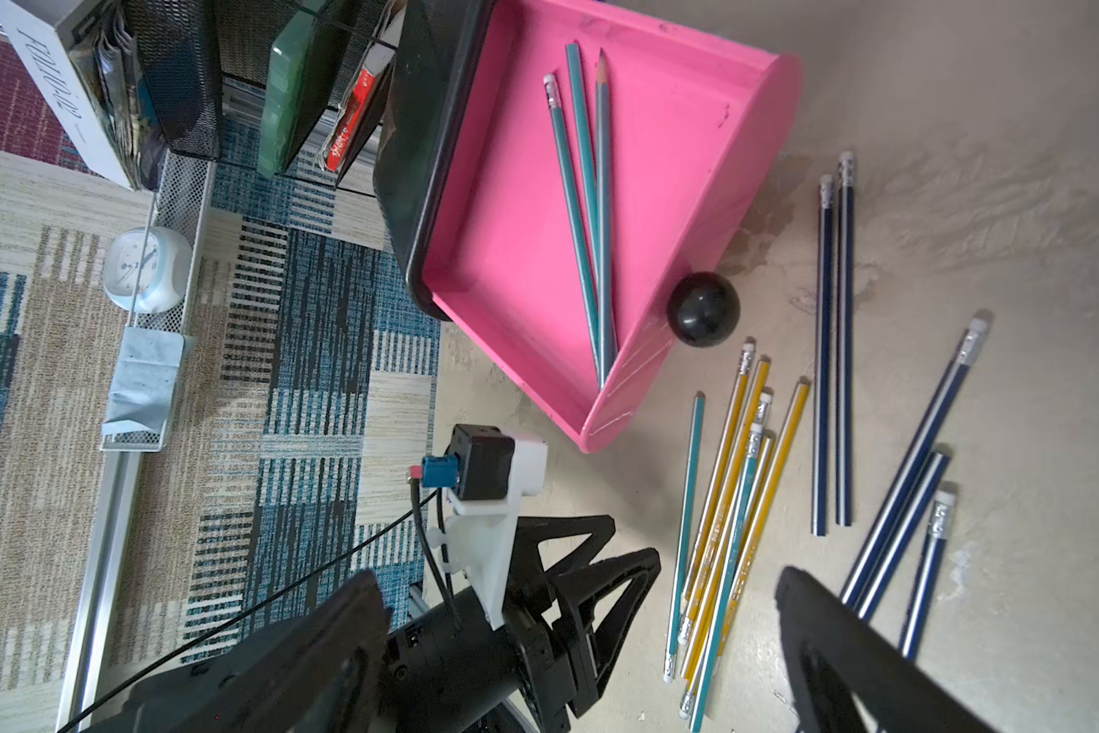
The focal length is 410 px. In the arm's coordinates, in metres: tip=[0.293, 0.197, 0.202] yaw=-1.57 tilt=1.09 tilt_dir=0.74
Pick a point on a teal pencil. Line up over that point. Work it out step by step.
Teal pencil: at (551, 82)
Where the gripper would land: (876, 534)
Offset right in the image ≈ -0.082 m
Offset up in the image ≈ 0.231 m
Image right, in the arm's axes = (cos(yaw), sin(yaw)) = (cos(-1.57), sin(-1.57)) = (0.001, -1.000)
Image up, in the arm's axes = (-sin(yaw), cos(yaw)) = (1.000, 0.001)
Move = offset right · image right + offset up · image up = -0.082 · (0.001, -1.000) + 0.231 · (1.000, 0.001) = (0.231, 0.082) m
Goal = tip + move = (0.293, 0.197) + (0.231, 0.082) = (0.524, 0.279) m
Length of the move = √(0.231² + 0.082²) = 0.245 m
Already lined up (within 0.02 m)? 0.245 ≥ 0.02, so no
